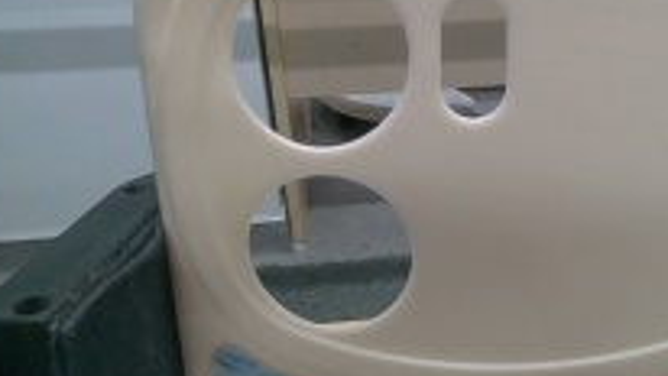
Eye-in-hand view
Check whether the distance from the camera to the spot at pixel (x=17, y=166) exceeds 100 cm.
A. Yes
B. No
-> A.
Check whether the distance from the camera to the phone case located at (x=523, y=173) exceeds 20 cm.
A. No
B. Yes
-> A.
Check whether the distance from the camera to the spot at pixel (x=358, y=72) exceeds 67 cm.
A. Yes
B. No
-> A.
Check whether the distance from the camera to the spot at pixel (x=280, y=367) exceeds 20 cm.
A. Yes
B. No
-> B.
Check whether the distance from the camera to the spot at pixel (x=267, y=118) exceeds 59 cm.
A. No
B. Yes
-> B.
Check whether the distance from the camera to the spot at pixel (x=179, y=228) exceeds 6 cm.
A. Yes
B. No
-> A.
